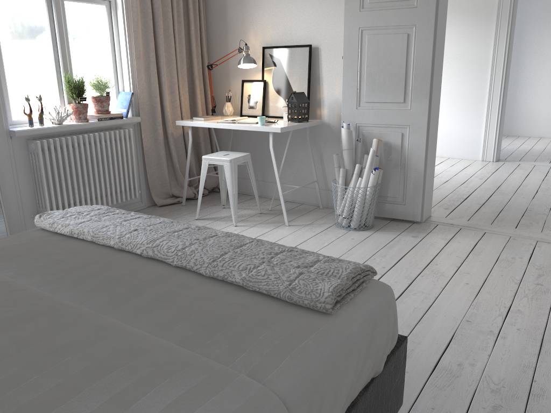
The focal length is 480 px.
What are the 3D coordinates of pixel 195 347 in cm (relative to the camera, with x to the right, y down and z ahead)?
(-19, 35, 116)

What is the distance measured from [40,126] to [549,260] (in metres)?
3.58

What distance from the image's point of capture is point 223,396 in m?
0.98

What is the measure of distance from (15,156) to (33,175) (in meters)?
0.18

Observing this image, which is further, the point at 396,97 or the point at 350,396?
the point at 396,97

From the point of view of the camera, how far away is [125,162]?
395 centimetres

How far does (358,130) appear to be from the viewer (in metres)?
3.80

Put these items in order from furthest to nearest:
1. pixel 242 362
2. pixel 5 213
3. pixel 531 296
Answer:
pixel 5 213 > pixel 531 296 > pixel 242 362

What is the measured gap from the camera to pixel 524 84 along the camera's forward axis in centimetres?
826

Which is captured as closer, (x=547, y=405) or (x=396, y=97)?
(x=547, y=405)

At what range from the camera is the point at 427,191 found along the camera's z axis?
3.80 meters

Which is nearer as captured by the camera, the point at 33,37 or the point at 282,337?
the point at 282,337

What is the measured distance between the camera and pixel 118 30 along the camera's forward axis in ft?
12.9

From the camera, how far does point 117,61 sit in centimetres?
399

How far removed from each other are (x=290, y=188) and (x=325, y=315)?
3176 mm

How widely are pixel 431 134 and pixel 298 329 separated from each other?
2.81 metres

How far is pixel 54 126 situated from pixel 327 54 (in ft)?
7.20

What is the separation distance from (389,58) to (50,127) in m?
2.52

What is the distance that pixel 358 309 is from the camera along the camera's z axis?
137 centimetres

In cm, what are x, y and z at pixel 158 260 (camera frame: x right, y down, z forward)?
(-40, 19, 165)

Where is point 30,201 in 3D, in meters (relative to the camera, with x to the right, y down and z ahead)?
(-1.78, -0.02, 3.46)

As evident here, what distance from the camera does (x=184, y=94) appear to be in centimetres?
440

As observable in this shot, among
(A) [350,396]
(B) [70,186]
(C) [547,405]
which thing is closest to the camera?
(A) [350,396]
